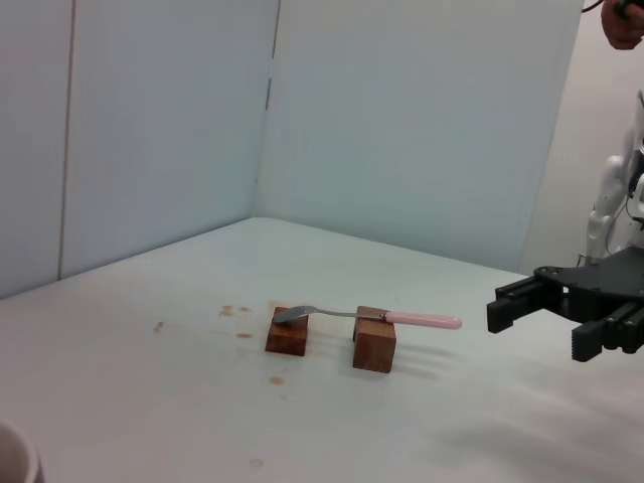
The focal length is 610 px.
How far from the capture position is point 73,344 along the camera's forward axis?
441 mm

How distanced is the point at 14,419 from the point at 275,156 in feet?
2.023

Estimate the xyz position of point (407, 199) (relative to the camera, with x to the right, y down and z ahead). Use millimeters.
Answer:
(131, -63, 872)

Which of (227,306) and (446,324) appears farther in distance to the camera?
(227,306)

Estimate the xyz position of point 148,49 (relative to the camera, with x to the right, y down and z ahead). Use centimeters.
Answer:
(-16.3, -19.0, 60.4)

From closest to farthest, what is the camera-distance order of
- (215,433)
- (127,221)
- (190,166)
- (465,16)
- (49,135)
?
(215,433) → (49,135) → (127,221) → (190,166) → (465,16)

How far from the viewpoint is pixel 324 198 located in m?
0.903

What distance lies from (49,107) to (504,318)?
0.385m

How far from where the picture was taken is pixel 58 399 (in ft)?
1.217

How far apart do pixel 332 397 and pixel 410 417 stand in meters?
0.053

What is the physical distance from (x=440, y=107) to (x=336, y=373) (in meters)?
0.499

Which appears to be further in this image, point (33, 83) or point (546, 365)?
point (546, 365)

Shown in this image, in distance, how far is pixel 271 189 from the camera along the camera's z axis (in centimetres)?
92.1

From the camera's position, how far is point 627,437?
0.429 metres

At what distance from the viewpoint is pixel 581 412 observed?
0.457 metres

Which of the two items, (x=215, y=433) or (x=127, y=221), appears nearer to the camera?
(x=215, y=433)

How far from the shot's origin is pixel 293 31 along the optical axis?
0.866 metres

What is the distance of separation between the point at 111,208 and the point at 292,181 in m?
0.355

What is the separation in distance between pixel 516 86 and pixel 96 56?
1.739ft

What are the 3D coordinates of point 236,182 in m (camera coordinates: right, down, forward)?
(-0.109, -0.086, 0.854)

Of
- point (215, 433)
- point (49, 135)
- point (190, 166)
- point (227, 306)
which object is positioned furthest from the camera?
point (190, 166)

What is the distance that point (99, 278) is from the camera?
0.576 metres

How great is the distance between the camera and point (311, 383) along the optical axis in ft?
1.430
